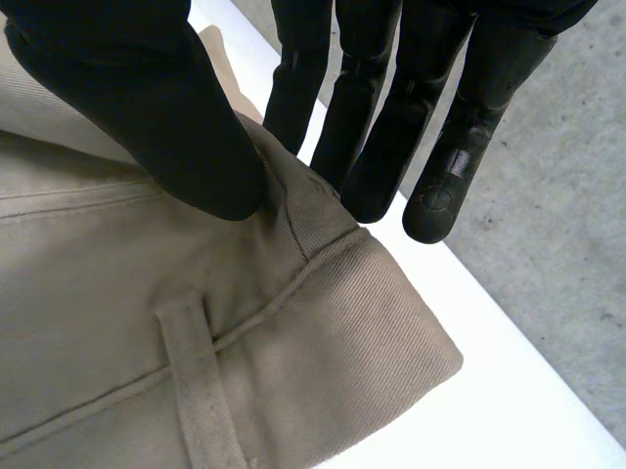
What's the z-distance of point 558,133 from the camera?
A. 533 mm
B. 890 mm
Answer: A
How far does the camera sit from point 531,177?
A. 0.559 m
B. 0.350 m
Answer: A
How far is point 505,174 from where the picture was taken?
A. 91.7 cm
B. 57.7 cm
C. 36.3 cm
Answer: B
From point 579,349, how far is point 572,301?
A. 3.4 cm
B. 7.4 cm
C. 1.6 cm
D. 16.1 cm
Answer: B
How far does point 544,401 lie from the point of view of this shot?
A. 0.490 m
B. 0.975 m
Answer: A
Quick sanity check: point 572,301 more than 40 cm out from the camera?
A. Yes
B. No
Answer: A
